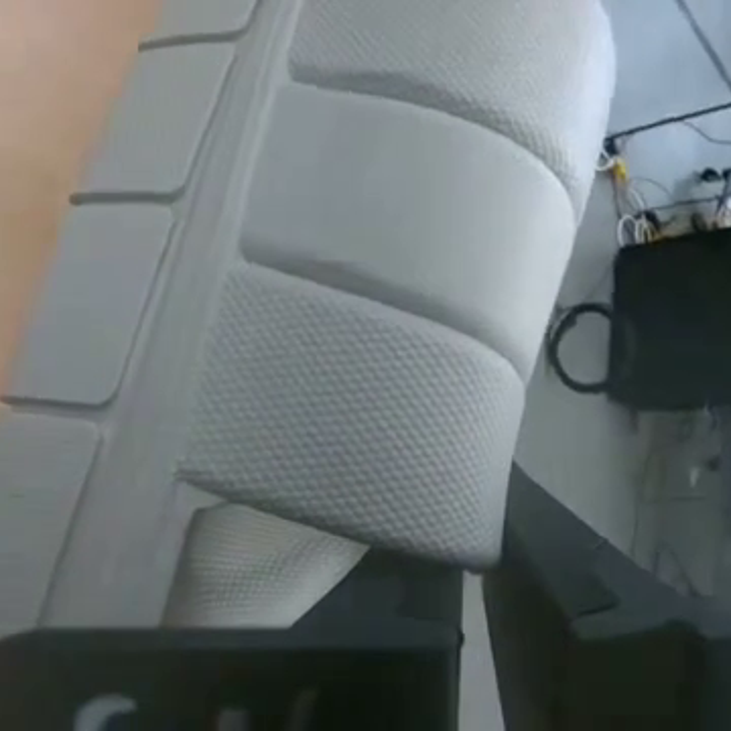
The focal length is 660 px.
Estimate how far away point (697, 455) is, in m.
2.694
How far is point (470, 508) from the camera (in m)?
0.078
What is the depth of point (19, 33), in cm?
29.5
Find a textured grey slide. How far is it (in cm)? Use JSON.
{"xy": [262, 396], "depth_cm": 7.4}
